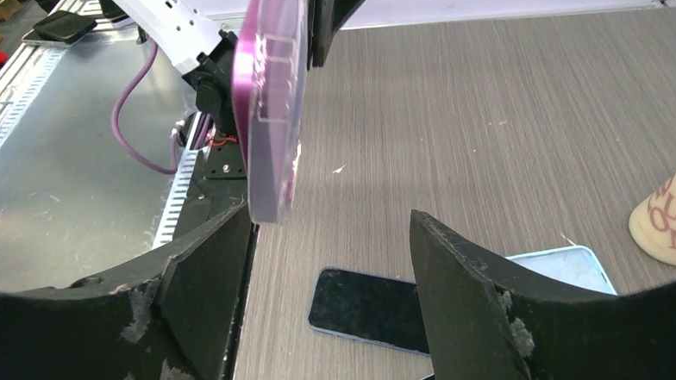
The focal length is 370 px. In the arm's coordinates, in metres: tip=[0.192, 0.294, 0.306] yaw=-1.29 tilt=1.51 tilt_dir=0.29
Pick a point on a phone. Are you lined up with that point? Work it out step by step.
Phone: at (364, 310)
Going straight down, the gripper lands at: (327, 216)
Offset right in the image ≈ 0.010 m
Offset up in the image ≈ 0.041 m (measured parallel to the ground, though from here the point appears below the landing spot)
Image right, in the arm's axes = (cos(yaw), sin(yaw)) = (cos(-1.29), sin(-1.29)) = (0.277, -0.961)
Image up, in the arm's axes = (-sin(yaw), cos(yaw)) = (0.961, 0.277)
Move = offset right · image right + offset up · image up = 0.010 · (0.277, -0.961) + 0.041 · (0.961, 0.277) = (0.042, 0.002) m
New position = tip + move = (0.192, 0.294) + (0.042, 0.002) = (0.234, 0.296) m
Length of the move = √(0.042² + 0.002²) = 0.042 m
Lined up (within 0.02 m)? 0.042 ≥ 0.02, so no
